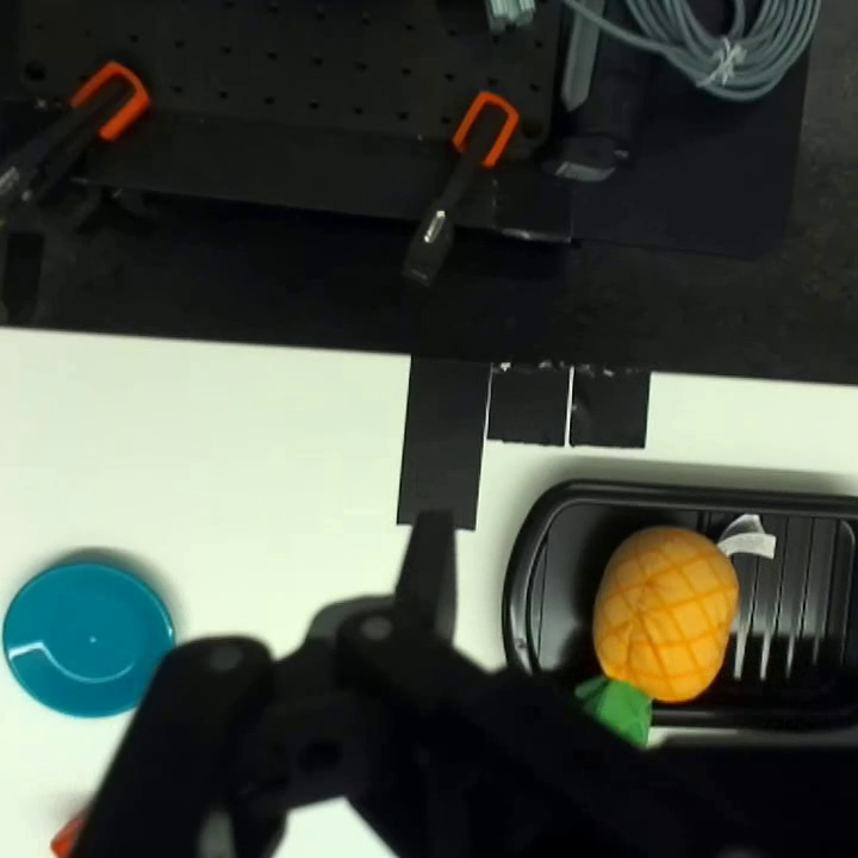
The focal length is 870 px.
if the fingers only open to 140 millimetres, is the pineapple too wide for them?
(1) No (2) Yes
(1)

To get the pineapple to the horizontal middle of the wrist-camera image, which way does it need to be moved sideways?
(1) left (2) right
(1)

